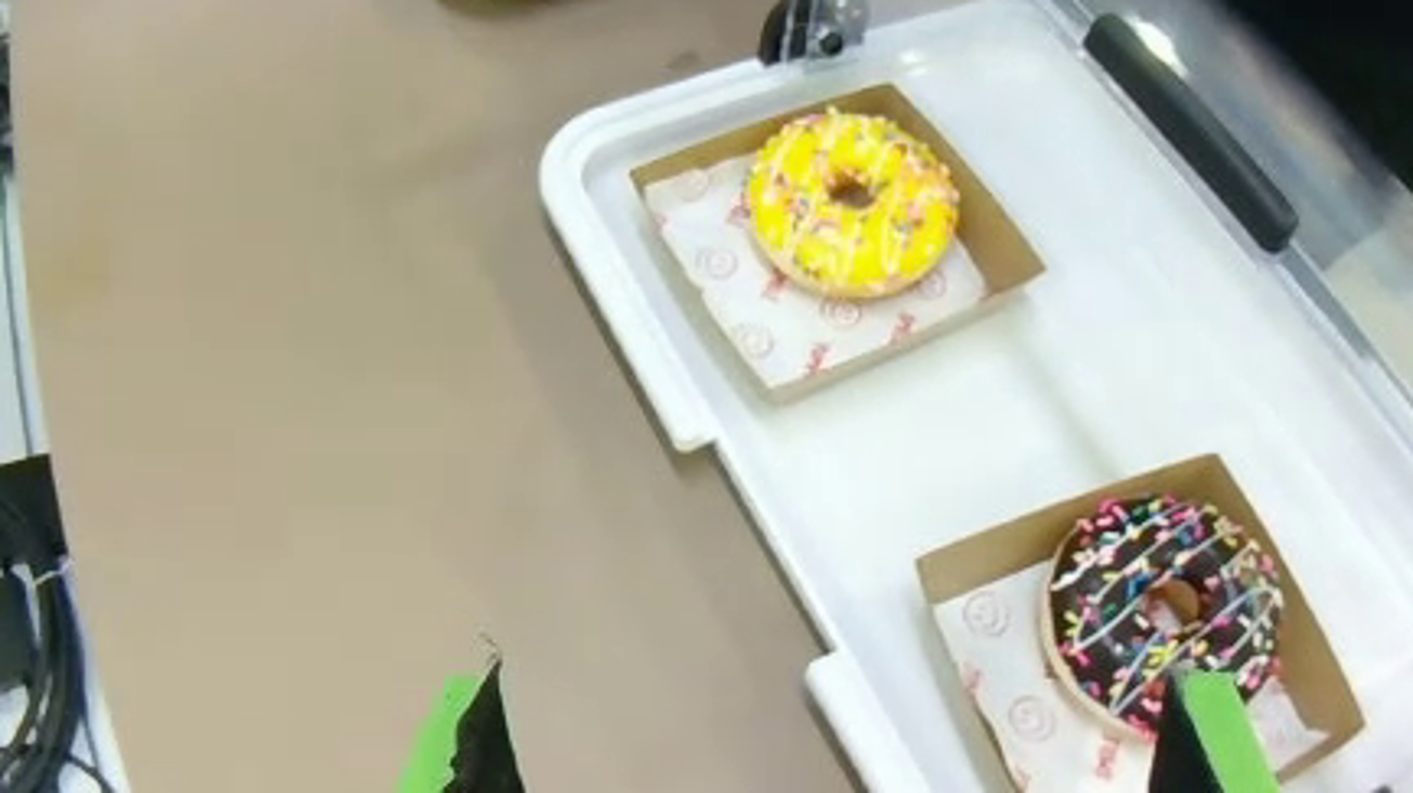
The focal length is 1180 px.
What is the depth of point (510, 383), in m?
0.49
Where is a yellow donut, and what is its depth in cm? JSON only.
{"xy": [856, 203], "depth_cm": 51.9}
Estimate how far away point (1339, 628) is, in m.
0.47
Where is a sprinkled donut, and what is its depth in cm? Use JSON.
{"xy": [1160, 579], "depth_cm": 42.6}
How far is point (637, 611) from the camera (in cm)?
44.4
